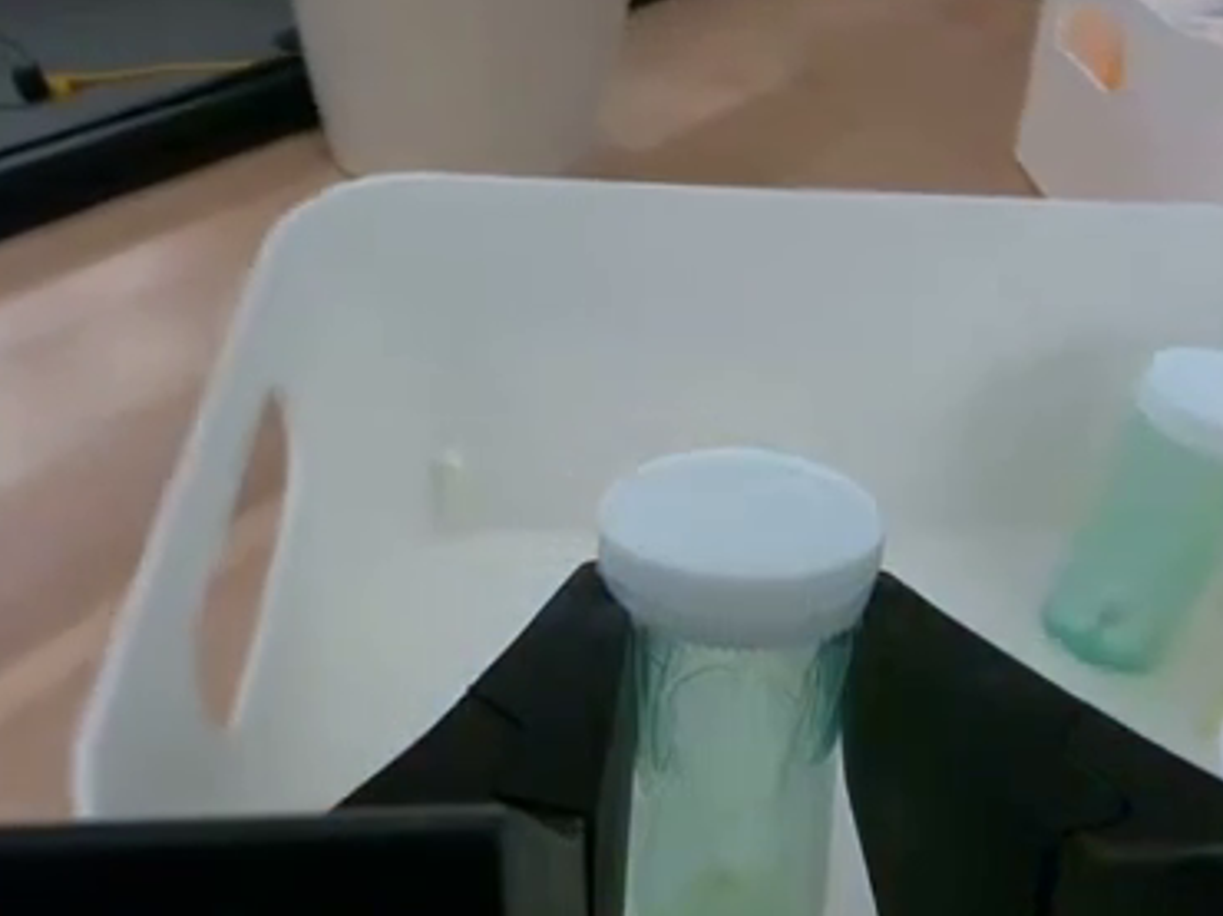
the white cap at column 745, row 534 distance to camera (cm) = 9.5
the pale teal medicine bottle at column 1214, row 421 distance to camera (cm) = 18.0
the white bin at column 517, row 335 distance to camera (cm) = 20.4
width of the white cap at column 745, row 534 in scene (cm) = 2.5
